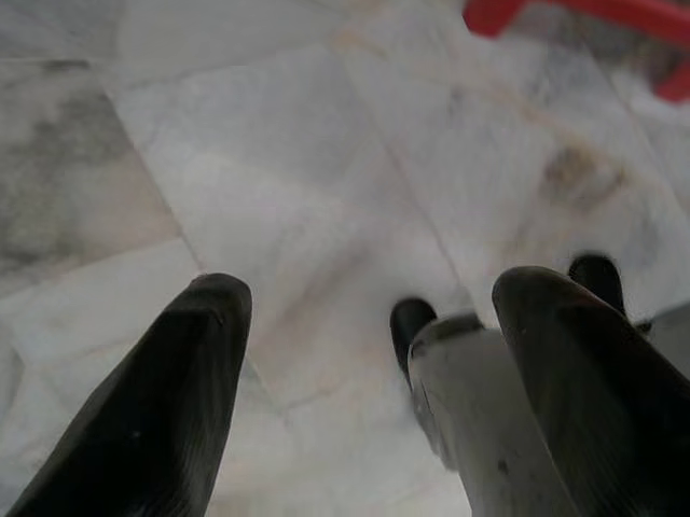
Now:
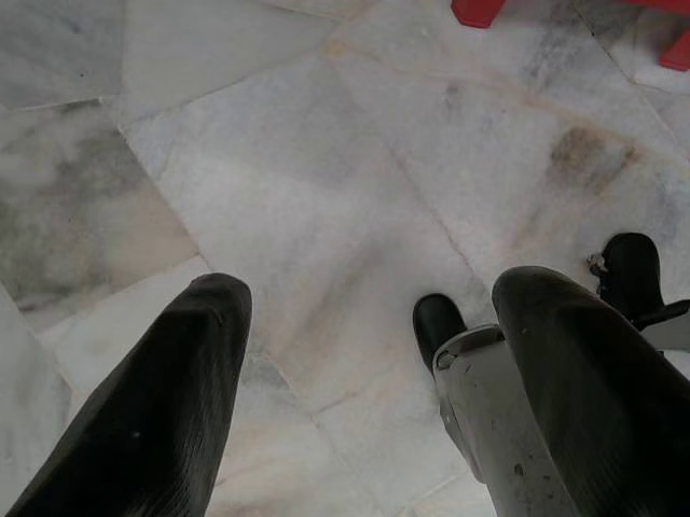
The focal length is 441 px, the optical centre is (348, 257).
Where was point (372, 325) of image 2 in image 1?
[352, 324]
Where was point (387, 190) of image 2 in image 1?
[381, 188]
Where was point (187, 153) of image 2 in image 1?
[178, 128]
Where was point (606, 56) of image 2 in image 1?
[605, 81]
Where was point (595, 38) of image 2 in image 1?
[596, 62]
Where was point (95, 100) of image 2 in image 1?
[84, 61]
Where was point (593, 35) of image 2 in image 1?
[595, 59]
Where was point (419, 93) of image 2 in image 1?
[423, 95]
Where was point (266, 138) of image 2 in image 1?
[263, 122]
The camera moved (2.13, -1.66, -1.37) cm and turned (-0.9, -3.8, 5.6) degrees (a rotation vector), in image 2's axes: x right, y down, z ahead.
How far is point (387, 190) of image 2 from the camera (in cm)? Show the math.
Match in image 1: (381, 188)
Lens distortion: small
Without the rotation = (381, 188) rotated by (0.9, 3.8, -5.6) degrees = (403, 176)
Disparity in x = 403 − 387 = 16 px
Pixels from centre = 403 − 348 = 55 px
Depth = (focal length × move right − pixels from centre × move ahead) / disparity = (441 × 2.13 − 55 × (-1.37)) / 16 = (939.33 − (-75.35)) / 16 = 1014.68 / 16 = 63.4 cm
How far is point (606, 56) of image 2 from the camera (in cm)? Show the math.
Match in image 1: (605, 81)
Lens distortion: small
Without the rotation = (605, 81) rotated by (0.9, 3.8, -5.6) degrees = (628, 38)
Disparity in x = 628 − 606 = 22 px
Pixels from centre = 628 − 348 = 280 px
Depth = (focal length × move right − pixels from centre × move ahead) / disparity = (441 × 2.13 − 280 × (-1.37)) / 22 = (939.33 − (-383.6)) / 22 = 1322.93 / 22 = 60.1 cm
